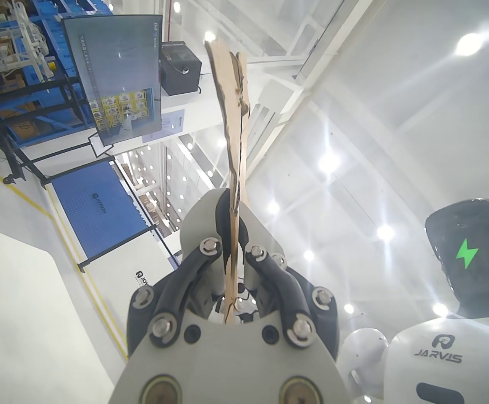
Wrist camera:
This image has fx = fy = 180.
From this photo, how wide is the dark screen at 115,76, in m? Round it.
About 0.77 m across.
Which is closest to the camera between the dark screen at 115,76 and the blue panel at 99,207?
The nearer one is the dark screen.
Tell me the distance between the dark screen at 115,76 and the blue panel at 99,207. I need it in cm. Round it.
Best guess: 196 cm.
